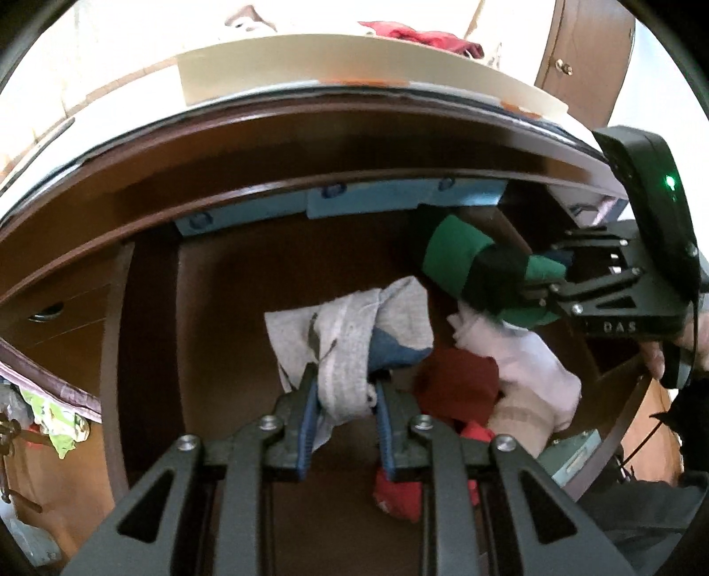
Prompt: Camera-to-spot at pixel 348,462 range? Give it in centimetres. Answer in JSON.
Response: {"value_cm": 15.4}

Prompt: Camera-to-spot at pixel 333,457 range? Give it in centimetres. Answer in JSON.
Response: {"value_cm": 15.5}

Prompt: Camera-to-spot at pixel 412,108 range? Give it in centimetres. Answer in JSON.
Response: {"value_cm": 10.6}

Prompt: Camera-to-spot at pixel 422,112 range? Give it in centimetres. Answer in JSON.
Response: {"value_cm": 10.8}

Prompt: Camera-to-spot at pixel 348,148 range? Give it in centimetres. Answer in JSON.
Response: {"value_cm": 12.3}

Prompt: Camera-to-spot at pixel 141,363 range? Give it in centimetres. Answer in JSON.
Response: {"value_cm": 11.6}

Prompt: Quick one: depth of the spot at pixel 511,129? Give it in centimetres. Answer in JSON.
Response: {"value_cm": 12.4}

